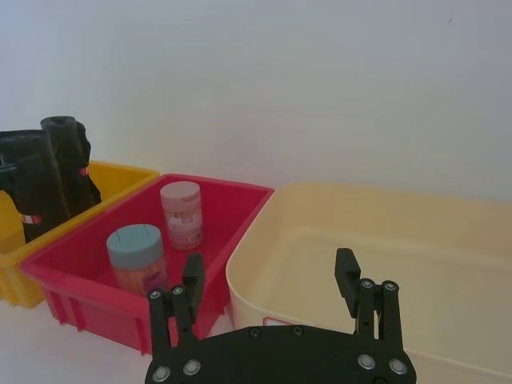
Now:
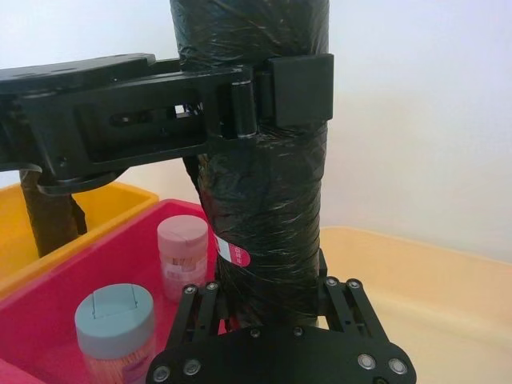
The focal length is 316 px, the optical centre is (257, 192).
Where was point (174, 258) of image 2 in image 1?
[174, 212]
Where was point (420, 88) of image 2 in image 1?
[360, 64]
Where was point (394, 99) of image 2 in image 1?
[341, 75]
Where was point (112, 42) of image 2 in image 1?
[110, 48]
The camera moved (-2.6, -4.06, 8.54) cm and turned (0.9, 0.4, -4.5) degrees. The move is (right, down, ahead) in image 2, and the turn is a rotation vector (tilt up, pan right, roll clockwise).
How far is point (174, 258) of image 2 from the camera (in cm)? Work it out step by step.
Match in image 1: (174, 212)
Lens distortion: small
Without the rotation = (174, 212) rotated by (-0.9, -0.4, 4.5) degrees = (170, 210)
Disparity in y = 210 - 258 = -48 px
Pixels from centre = 210 - 192 = 18 px
Depth = (focal length · move down - pixels from centre · move ahead) / disparity = (316 · (-4.06) - 18 · 8.54) / (-48) = (-1282.96 - 153.72) / (-48) = -1436.68 / (-48) = 29.9 cm
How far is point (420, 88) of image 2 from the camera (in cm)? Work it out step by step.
Match in image 1: (360, 64)
Lens distortion: small
Without the rotation = (360, 64) rotated by (-0.9, -0.4, 4.5) degrees = (366, 78)
Disparity in x = 366 - 420 = -54 px
Pixels from centre = 366 - 257 = 109 px
Depth = (focal length · move right - pixels from centre · move ahead) / disparity = (316 · (-2.6) - 109 · 8.54) / (-54) = (-821.6 - 930.86) / (-54) = -1752.46 / (-54) = 32.5 cm
